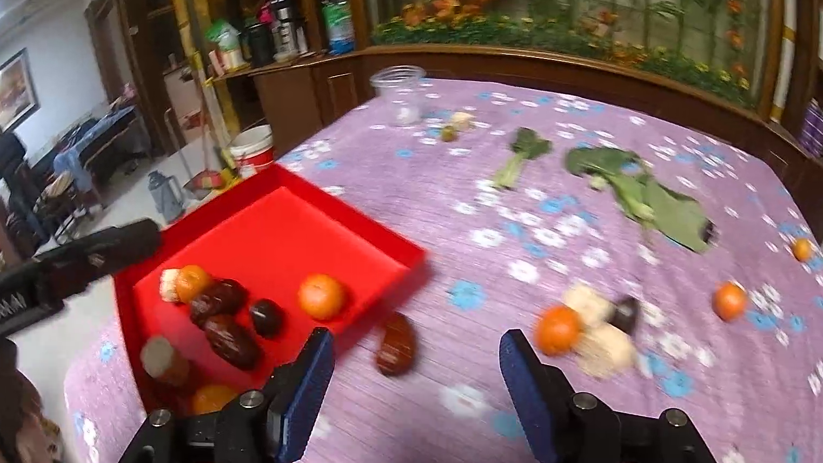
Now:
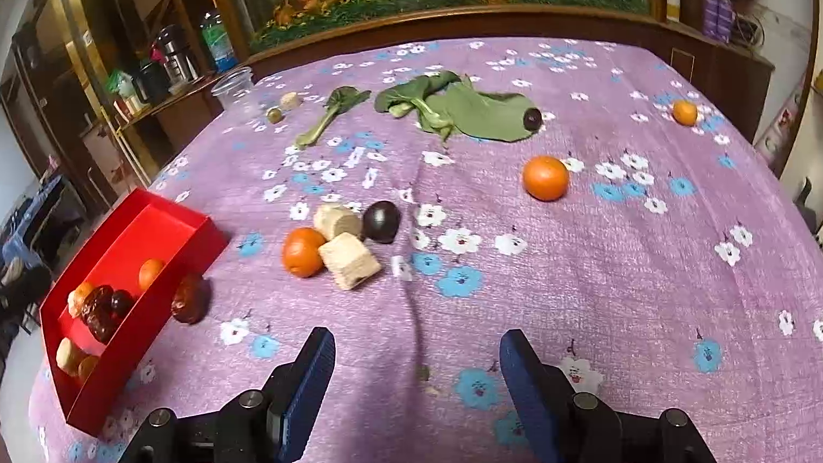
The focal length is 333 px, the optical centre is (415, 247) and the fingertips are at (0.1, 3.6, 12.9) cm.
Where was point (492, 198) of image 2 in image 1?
[692, 309]
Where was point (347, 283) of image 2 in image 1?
[593, 369]
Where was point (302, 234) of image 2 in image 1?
[568, 315]
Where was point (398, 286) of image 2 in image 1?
[637, 382]
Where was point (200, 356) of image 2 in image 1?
[413, 422]
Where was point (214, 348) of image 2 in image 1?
[434, 415]
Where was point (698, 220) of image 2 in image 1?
[802, 354]
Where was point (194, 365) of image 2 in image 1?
[403, 432]
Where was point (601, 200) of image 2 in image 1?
[755, 327]
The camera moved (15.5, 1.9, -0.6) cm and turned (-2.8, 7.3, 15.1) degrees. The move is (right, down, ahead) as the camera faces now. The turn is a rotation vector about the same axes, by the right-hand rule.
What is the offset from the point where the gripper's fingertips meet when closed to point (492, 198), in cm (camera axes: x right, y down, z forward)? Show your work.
Same point in image 1: (692, 309)
Lens distortion: too large to triangulate
Depth by eye ≈ 24.3 cm
Right of the camera ≈ 5.8 cm
Down from the camera ≈ -3.7 cm
From the fingertips = (right, down, depth) − fingertips = (5.8, -3.7, 24.3) − (0.1, 3.6, 12.9) = (5.7, -7.3, 11.4) cm
Between the fingers? no
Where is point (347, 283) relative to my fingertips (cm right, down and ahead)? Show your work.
Same point in image 1: (593, 369)
Lens distortion: too large to triangulate
Depth by eye ≈ 19.6 cm
Right of the camera = (x − centre x) × depth / focal length = (347 − 415) × 19.6 / 333 = -4.0 cm
Down from the camera = (y − centre y) × depth / focal length = (283 − 247) × 19.6 / 333 = 2.1 cm
From the fingertips = (right, down, depth) − fingertips = (-4.0, 2.1, 19.6) − (0.1, 3.6, 12.9) = (-4.1, -1.5, 6.7) cm
Between the fingers? no
